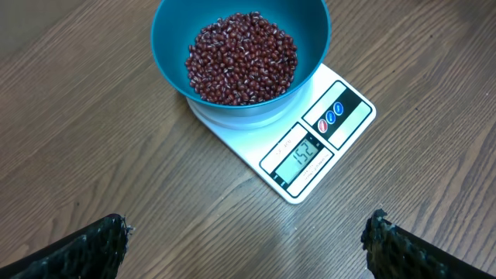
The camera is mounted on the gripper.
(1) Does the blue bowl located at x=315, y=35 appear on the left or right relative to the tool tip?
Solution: Hmm, right.
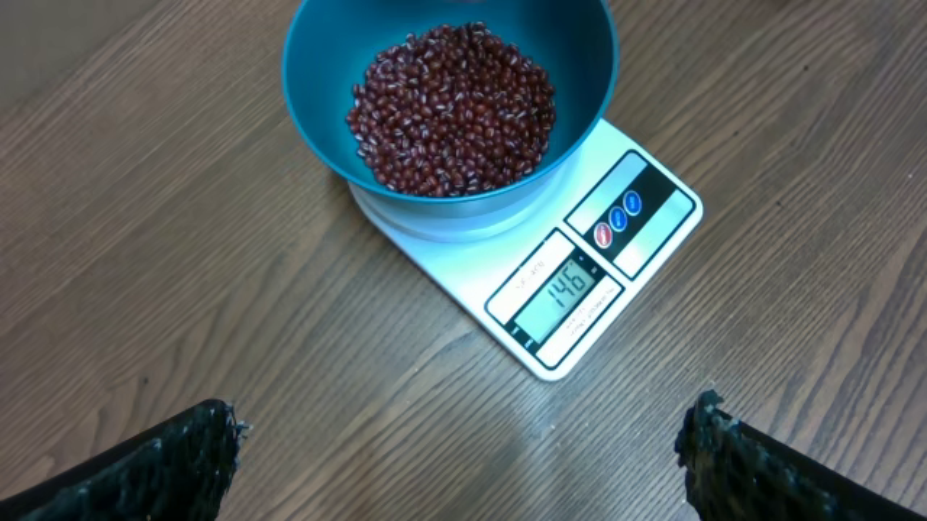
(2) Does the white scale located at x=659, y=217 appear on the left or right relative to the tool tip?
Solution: Hmm, right.
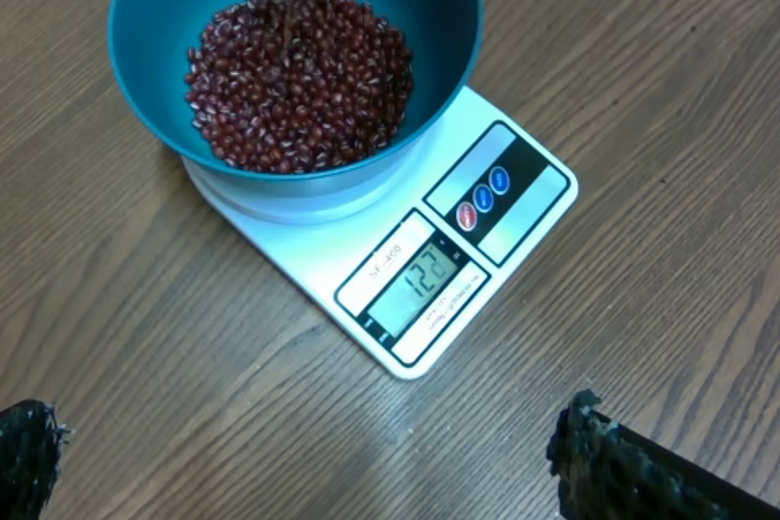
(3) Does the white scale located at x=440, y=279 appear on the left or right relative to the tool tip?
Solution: Hmm, right.
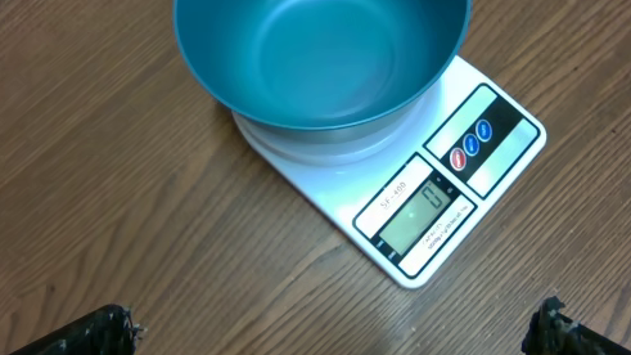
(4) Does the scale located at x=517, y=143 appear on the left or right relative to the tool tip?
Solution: Hmm, right.
